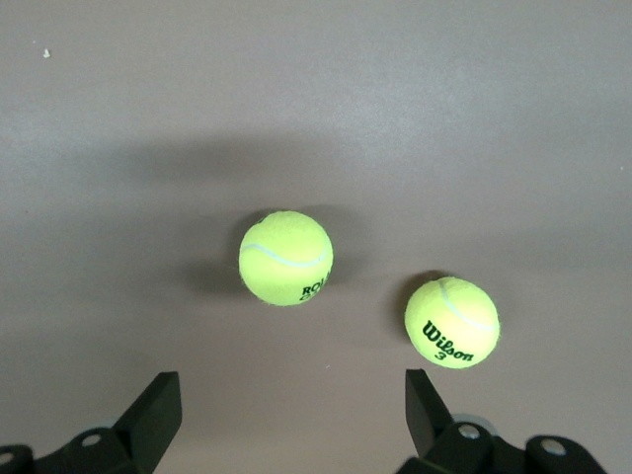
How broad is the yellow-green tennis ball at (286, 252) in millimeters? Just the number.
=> 65
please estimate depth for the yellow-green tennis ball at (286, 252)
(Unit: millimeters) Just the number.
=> 247
